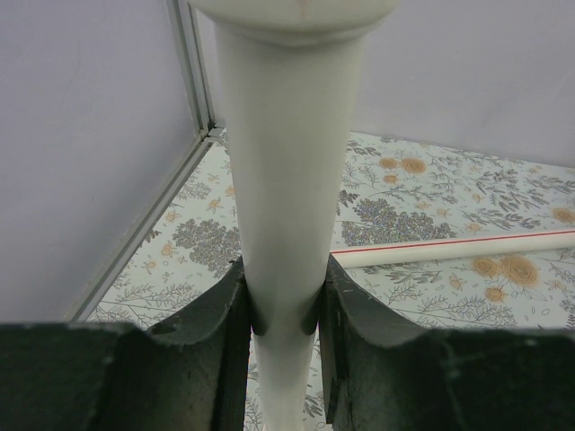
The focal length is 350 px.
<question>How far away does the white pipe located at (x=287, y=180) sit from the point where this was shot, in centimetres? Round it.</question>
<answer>8cm.</answer>
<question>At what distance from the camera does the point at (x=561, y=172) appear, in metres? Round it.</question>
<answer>0.56m.</answer>
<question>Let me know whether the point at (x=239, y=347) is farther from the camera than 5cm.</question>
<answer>Yes.</answer>
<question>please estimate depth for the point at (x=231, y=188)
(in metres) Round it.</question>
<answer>0.53m.</answer>
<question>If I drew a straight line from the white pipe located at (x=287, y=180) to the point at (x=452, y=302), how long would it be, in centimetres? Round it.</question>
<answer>39cm.</answer>
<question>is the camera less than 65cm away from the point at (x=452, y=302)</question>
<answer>Yes.</answer>
